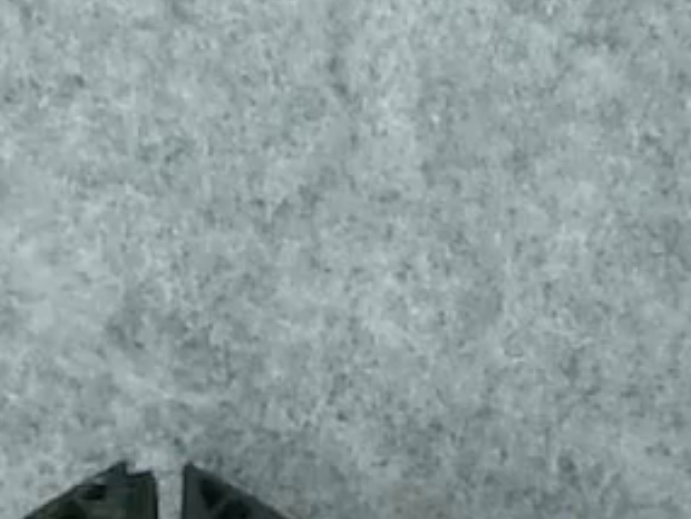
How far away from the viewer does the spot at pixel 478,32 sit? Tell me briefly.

About 14.8 centimeters.

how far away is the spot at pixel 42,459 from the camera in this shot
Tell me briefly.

Depth: 13.0 centimeters.

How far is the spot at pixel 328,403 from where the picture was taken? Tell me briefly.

Its depth is about 13.8 centimeters.

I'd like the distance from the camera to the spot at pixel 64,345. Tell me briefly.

About 13.3 centimeters.

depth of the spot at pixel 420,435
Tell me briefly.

Estimated at 14.0 centimeters.

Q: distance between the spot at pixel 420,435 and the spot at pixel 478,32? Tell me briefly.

approx 5.2 centimeters

